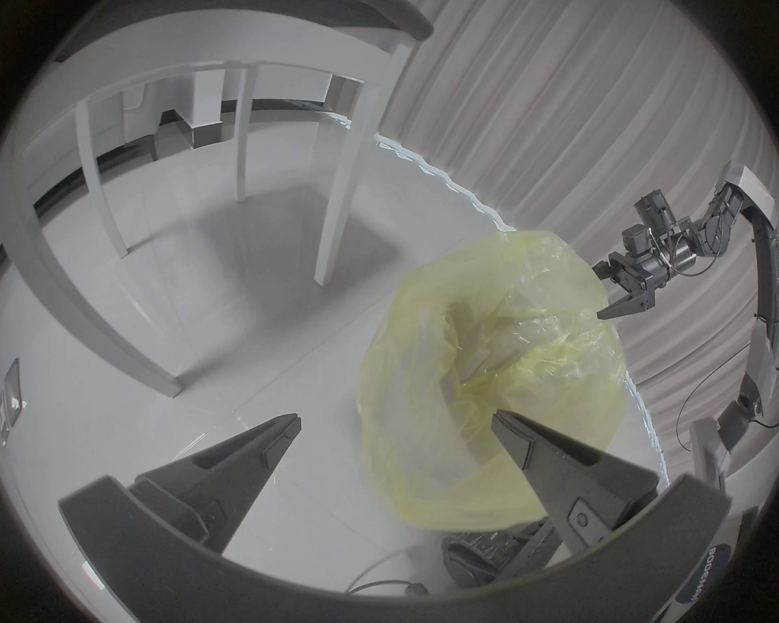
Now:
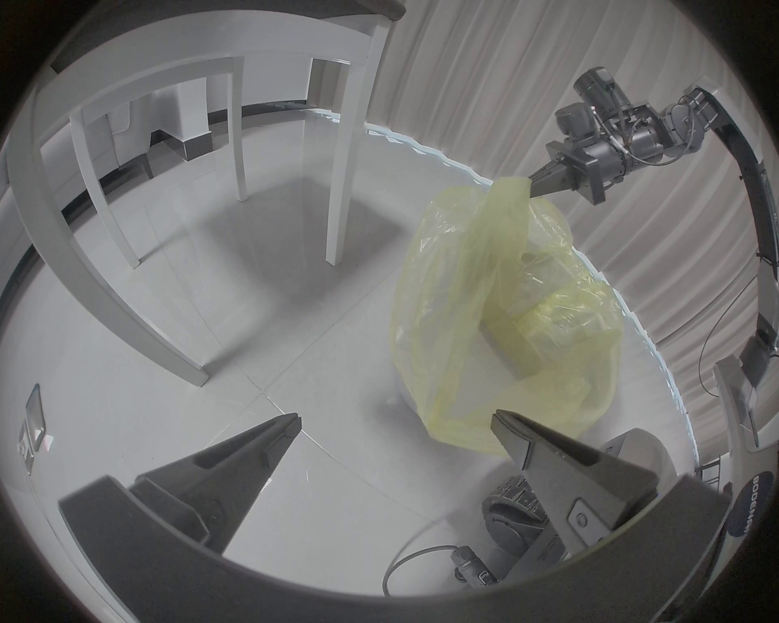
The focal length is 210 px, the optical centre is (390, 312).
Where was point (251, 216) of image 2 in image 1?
[245, 220]
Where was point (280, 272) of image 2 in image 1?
[265, 286]
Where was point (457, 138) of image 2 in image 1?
[465, 163]
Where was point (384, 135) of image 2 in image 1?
[394, 149]
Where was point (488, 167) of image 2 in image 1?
[492, 195]
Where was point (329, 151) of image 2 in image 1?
[337, 160]
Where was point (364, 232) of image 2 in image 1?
[358, 252]
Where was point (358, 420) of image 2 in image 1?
[326, 451]
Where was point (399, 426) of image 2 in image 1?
[367, 461]
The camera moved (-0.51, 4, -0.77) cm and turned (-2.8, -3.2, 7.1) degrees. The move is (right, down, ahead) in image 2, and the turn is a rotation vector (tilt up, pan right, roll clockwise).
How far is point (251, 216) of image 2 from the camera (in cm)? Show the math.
Same point in image 1: (245, 220)
Lens distortion: too large to triangulate
Depth ≈ 45.3 cm
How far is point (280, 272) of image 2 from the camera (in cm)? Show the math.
Same point in image 1: (265, 286)
Lens distortion: too large to triangulate
Depth ≈ 38.9 cm
